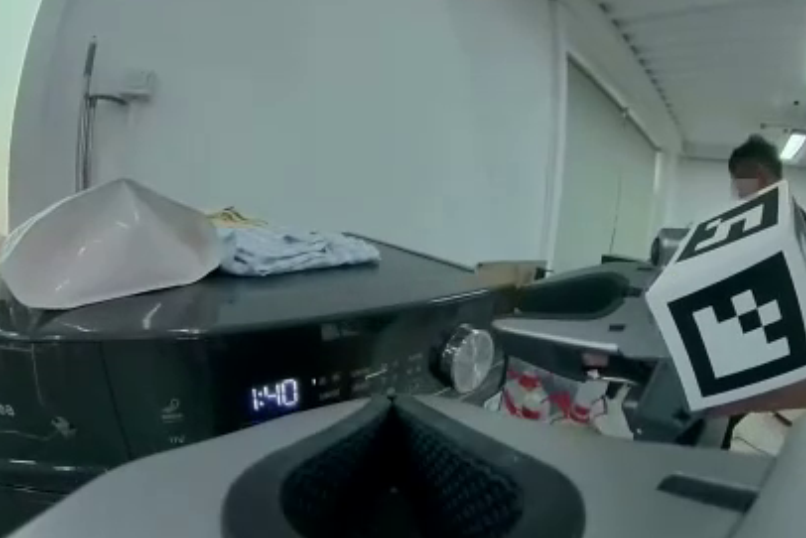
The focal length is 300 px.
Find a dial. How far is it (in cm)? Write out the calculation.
Pixel: (465, 364)
Opposite edges: (454, 388), (478, 329)
Apparent size = √((478 − 454)² + (388 − 329)²) = 64 px
Physical size ≈ 5.9 cm
Depth = focal length × physical size ÷ apparent size = 300 × 5.9 ÷ 64 = 27.7 cm
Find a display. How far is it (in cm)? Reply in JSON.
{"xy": [270, 400], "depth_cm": 18.0}
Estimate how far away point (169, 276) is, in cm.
21.8
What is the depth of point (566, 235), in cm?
214.2
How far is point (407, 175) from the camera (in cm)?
110.7
